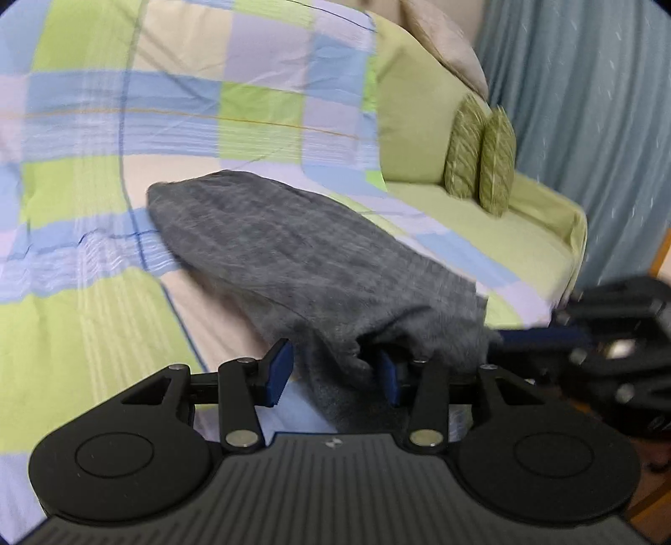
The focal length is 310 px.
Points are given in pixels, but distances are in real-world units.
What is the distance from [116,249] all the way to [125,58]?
12.88 inches

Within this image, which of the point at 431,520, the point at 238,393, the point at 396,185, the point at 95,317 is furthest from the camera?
the point at 396,185

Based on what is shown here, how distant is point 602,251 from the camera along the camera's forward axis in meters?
0.955

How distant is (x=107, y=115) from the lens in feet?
1.087

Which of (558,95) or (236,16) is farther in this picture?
(558,95)

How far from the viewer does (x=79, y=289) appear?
7.38 inches

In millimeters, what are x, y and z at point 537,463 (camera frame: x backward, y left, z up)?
(-45, -41, -39)

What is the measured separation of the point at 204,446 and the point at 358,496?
33 millimetres

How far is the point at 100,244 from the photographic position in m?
0.242

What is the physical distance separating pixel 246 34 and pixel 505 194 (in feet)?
2.818

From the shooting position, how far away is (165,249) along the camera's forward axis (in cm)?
25.6

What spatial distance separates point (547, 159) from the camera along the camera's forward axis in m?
1.075

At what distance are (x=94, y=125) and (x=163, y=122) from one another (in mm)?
122

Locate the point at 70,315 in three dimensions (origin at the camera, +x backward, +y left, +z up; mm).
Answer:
(-165, 193, -30)

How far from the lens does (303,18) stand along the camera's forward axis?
18.07 inches

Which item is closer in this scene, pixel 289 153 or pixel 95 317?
pixel 95 317

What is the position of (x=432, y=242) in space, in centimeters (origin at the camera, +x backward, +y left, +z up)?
(-43.8, -14.1, 4.6)

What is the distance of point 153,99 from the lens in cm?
38.0

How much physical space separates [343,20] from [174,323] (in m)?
0.672

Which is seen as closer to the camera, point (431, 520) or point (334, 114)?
point (431, 520)

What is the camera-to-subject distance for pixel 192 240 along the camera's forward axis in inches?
9.54

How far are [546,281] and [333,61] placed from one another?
66.2cm

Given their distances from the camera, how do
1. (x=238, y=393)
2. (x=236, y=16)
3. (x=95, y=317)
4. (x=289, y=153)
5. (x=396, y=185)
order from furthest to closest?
(x=396, y=185), (x=289, y=153), (x=236, y=16), (x=95, y=317), (x=238, y=393)
